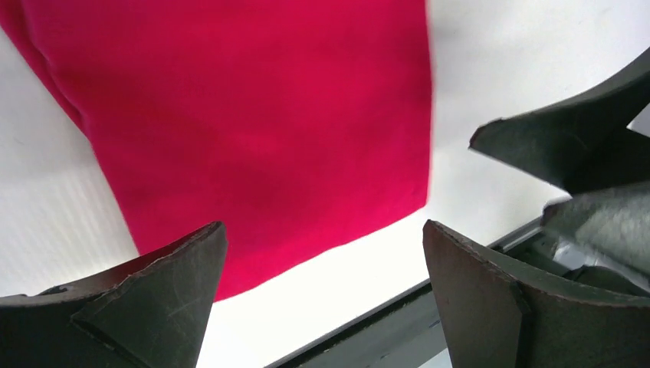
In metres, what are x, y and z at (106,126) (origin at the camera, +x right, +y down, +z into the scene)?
(-0.114, -0.030, 0.168)

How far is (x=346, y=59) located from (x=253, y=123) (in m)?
0.07

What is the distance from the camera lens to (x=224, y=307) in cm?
26.3

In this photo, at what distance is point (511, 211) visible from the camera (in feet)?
1.39

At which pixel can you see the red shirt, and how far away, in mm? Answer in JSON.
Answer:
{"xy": [268, 115], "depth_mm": 207}

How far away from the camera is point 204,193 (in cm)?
20.6

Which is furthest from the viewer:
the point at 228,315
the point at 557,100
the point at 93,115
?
the point at 557,100

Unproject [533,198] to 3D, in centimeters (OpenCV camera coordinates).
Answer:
(28.0, 1.6, 44.0)

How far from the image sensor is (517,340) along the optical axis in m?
0.07

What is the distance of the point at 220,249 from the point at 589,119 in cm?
22.7

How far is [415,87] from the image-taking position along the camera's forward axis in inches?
10.13

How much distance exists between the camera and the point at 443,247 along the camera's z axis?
0.402 feet

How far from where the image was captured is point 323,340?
338mm

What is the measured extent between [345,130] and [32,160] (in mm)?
183

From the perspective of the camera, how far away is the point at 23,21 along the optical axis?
0.14 meters

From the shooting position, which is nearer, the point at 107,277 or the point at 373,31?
the point at 107,277

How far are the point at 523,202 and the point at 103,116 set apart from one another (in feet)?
1.51
